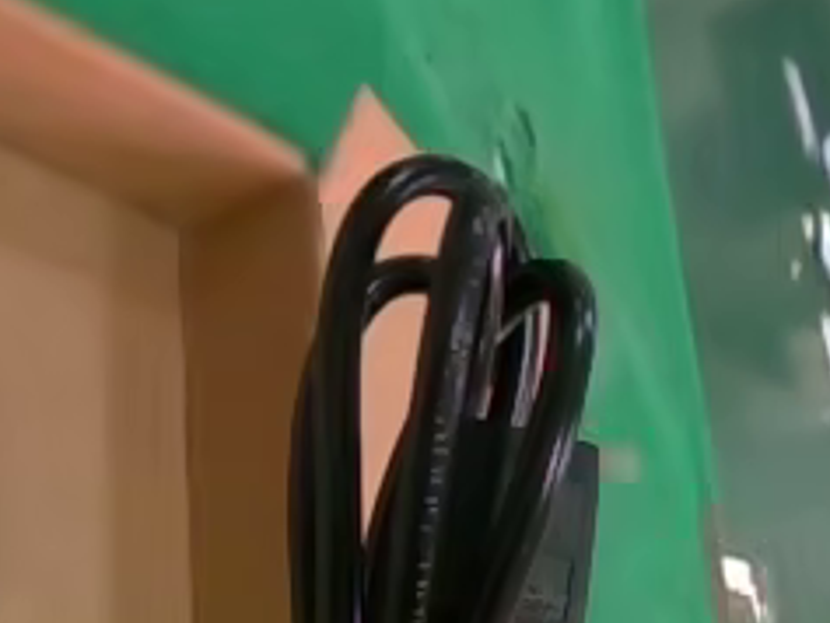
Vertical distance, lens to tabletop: 10 in
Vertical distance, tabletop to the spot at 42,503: 0 in
